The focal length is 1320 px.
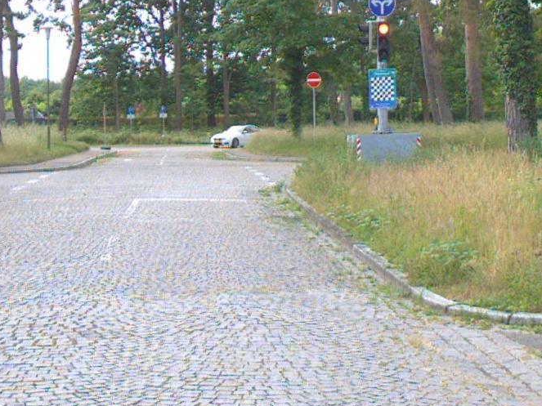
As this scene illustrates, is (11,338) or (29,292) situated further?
(29,292)

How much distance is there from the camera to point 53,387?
766 cm

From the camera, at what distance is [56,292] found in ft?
38.8

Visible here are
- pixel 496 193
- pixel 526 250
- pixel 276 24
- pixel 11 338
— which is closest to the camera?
pixel 11 338

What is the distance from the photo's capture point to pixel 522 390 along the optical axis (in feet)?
26.2

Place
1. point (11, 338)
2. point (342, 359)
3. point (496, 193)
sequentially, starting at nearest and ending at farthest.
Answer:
point (342, 359) < point (11, 338) < point (496, 193)

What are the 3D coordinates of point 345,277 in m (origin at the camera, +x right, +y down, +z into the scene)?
(0.76, 0.72, 13.63)

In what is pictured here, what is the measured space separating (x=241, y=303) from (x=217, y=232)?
7219 mm

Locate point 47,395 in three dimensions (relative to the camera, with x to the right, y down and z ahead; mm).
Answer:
(-1249, 1022, 7391)

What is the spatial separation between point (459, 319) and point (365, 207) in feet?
26.5

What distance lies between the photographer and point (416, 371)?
821 cm

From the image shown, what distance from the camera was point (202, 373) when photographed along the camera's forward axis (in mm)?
7981

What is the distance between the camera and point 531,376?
27.3 feet

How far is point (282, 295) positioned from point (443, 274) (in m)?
1.63

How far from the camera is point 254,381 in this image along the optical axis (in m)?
7.80

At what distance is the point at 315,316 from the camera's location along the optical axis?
10.3m

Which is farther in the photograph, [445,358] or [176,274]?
[176,274]

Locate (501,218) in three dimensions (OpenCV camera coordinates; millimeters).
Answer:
(2185, 139, 12643)

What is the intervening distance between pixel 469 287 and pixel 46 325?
13.0ft

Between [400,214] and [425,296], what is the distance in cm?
306

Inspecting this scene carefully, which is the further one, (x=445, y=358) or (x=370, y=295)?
(x=370, y=295)

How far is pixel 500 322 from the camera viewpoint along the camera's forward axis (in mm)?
10747

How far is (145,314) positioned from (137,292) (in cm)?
150
